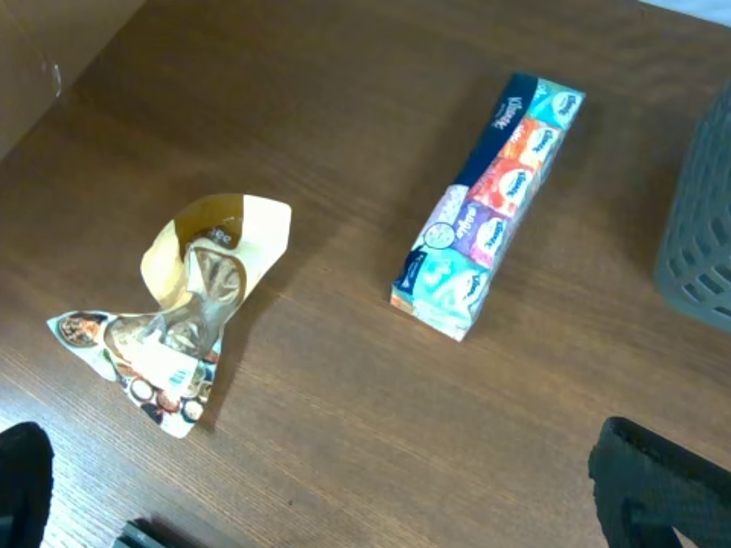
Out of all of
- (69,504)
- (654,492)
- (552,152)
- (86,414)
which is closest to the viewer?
(654,492)

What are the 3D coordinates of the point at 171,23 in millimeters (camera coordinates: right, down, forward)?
(-240, -310, 599)

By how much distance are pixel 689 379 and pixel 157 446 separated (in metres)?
0.459

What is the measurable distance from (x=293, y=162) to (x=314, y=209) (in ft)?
0.205

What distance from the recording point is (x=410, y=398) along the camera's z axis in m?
0.428

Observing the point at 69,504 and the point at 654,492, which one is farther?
the point at 69,504

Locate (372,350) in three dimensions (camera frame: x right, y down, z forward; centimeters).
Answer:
(0.6, 6.9, 44.3)

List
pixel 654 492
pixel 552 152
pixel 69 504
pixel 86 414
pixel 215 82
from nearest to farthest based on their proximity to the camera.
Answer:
pixel 654 492 < pixel 69 504 < pixel 86 414 < pixel 552 152 < pixel 215 82

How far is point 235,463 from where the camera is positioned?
1.341 ft

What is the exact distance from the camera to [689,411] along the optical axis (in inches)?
16.58

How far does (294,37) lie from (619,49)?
37.5 cm

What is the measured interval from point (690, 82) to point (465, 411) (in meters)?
0.444

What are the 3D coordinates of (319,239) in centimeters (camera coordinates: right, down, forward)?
(-4.6, -3.4, 48.6)

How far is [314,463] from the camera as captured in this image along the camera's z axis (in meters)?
0.409

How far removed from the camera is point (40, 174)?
1.704 ft

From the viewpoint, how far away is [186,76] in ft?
1.861

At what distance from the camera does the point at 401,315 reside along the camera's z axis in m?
0.455

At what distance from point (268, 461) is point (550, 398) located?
24.5 centimetres

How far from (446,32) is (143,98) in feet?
1.184

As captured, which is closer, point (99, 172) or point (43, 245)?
point (43, 245)

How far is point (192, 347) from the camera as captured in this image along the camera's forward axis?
41.0cm

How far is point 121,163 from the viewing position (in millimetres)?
523

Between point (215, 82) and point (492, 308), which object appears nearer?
point (492, 308)
